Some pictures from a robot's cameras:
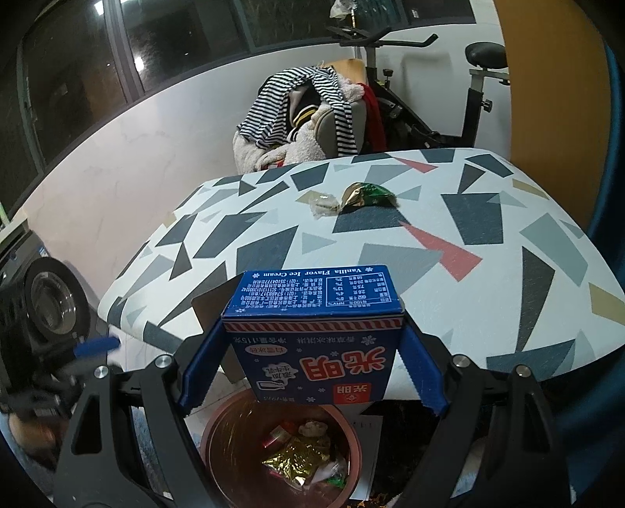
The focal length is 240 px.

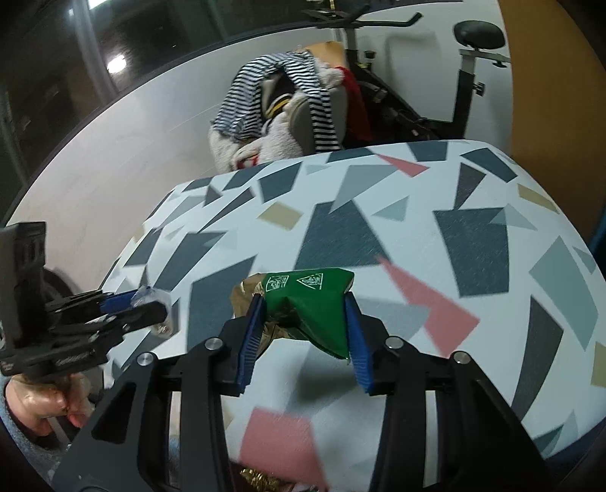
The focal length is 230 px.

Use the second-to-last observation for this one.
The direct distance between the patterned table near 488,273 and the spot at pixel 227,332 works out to 27 centimeters.
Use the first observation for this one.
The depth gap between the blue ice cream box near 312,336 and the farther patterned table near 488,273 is 12 centimeters.
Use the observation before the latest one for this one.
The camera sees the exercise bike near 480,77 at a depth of 56 centimeters.
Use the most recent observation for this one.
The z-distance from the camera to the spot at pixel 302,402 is 17 centimeters.
